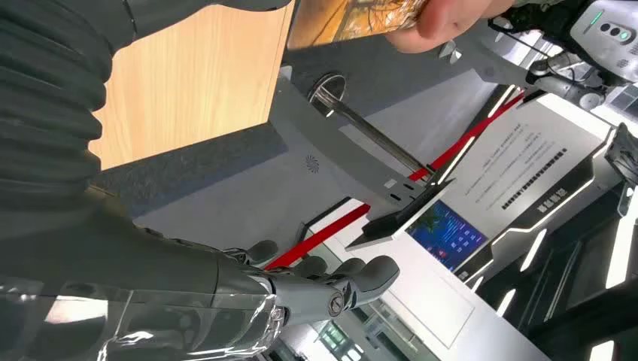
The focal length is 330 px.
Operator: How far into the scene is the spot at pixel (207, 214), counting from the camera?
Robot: 2.113 m
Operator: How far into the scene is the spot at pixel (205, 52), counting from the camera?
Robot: 0.469 m
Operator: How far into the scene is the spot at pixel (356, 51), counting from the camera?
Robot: 2.162 m
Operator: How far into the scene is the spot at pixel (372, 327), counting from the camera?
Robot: 3.252 m
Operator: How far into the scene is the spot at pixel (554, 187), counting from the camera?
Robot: 5.437 m
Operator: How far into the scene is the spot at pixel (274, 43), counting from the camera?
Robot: 0.550 m
